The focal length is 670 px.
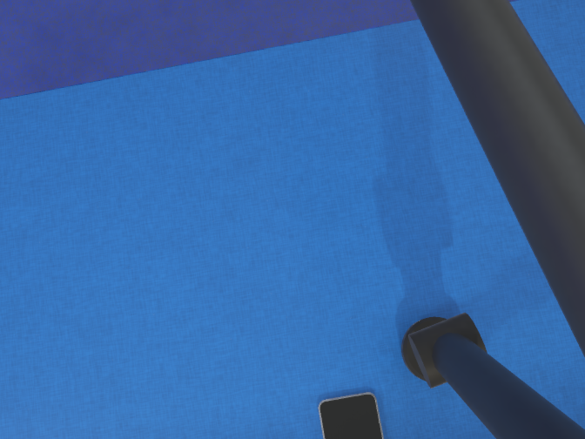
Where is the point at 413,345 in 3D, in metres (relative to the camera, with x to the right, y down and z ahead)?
(0.125, 0.130, 0.693)

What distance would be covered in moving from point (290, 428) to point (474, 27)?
0.600 metres

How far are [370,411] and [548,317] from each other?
244 mm

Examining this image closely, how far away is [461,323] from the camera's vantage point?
67.5cm

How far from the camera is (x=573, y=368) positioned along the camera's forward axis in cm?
79.7

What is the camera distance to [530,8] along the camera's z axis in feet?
2.906

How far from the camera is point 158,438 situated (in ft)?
2.693

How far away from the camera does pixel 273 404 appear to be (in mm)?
817

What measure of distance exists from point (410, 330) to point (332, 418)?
0.141 meters

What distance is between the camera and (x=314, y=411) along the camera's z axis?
0.812m

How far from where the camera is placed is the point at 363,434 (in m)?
0.795

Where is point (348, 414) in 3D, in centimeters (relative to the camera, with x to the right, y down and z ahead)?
(6.7, 23.2, 80.0)

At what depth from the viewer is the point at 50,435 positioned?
0.832m

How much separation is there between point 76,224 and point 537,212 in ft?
2.336

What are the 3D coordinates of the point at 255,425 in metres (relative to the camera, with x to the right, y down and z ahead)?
(-0.045, 0.250, 0.815)

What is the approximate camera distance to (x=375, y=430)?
31.28 inches

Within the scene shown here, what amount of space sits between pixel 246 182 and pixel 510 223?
0.338 metres
